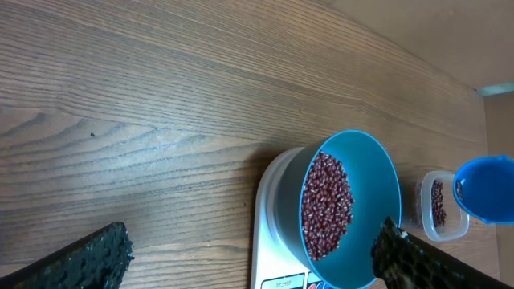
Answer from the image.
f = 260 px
Please report the left/right offset of the small blue scoop seen at (484,177) from the gripper.
A) right: 30.5cm B) left: 30.5cm
A

camera image wise should i go up or down to be aiming at the bowl seen at (343,269)
A) down B) up
A

the scale seen at (279,272) less than 10cm from the end effector fingertips
A) No B) Yes
A

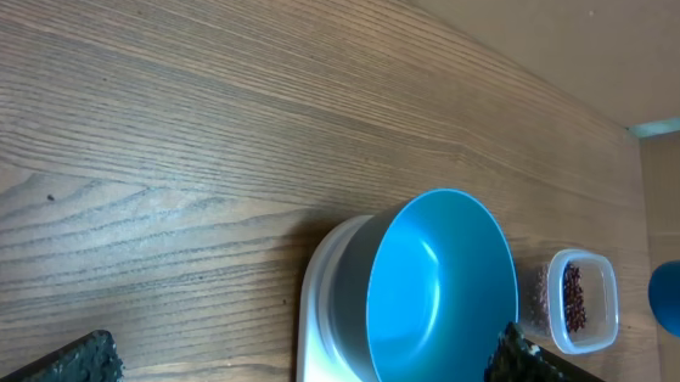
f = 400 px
Please report the left/right offset of the bowl seen at (423,293) from the gripper.
A) left: 10.4cm B) right: 10.4cm
B

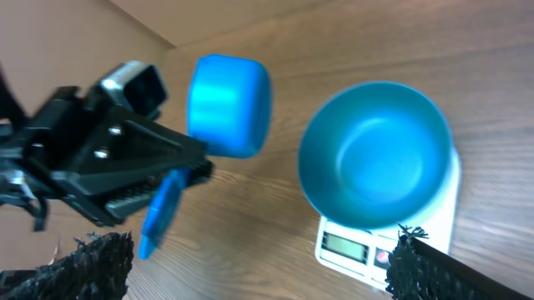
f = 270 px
Please report the left/right offset of the scale seen at (353,250) from the gripper.
A) left: 11.4cm B) right: 11.4cm
B

